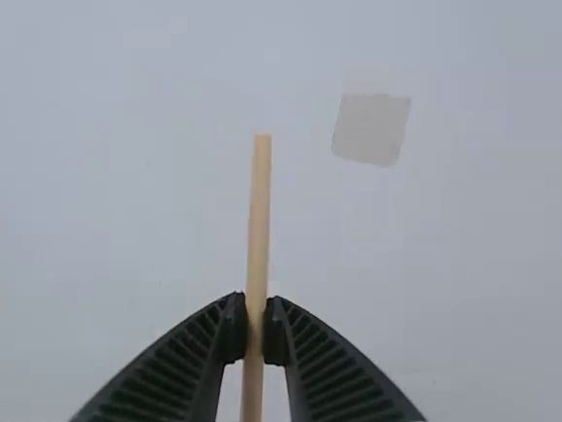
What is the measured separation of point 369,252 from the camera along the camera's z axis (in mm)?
368

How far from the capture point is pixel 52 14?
0.372 metres

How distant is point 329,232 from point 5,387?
0.366m

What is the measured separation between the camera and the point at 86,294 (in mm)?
409

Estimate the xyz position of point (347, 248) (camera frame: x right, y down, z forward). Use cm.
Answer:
(5.6, 3.1, 36.9)

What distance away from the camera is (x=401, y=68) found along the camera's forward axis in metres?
0.347

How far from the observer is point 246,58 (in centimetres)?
35.8

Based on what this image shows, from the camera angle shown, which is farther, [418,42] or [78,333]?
[78,333]

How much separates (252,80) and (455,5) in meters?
0.164

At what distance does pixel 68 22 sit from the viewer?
1.219 ft

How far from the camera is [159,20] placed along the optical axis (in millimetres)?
361

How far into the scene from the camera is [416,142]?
0.352 m

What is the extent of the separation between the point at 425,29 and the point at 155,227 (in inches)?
10.67

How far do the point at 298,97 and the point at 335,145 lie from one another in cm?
4.9

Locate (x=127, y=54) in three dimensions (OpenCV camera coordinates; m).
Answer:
(-0.128, -0.131, 0.370)

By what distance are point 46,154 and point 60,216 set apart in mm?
57

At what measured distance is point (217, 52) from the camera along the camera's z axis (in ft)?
1.181

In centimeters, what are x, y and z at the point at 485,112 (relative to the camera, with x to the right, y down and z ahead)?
(15.6, -7.5, 34.1)

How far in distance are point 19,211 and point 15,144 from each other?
61mm
